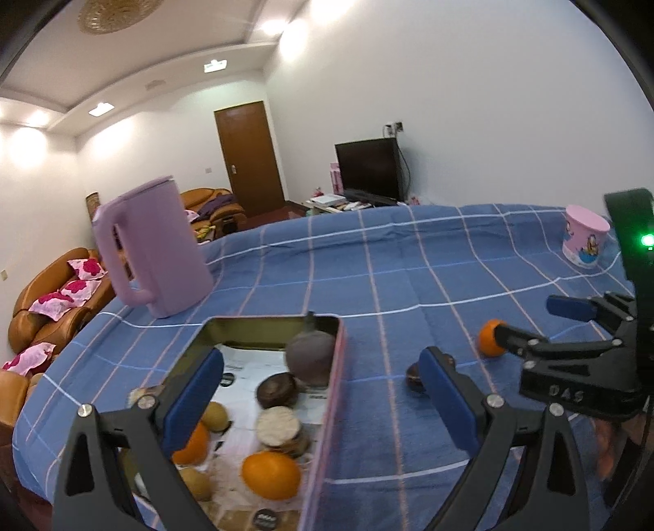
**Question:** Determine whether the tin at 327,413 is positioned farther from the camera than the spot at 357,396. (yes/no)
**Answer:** no

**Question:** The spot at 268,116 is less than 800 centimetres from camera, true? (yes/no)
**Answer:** yes

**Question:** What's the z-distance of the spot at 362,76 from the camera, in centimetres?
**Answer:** The distance from the camera to the spot at 362,76 is 143.0 centimetres.

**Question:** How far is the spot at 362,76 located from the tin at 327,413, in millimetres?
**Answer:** Measured point to point, the spot at 362,76 and the tin at 327,413 are 2116 millimetres apart.

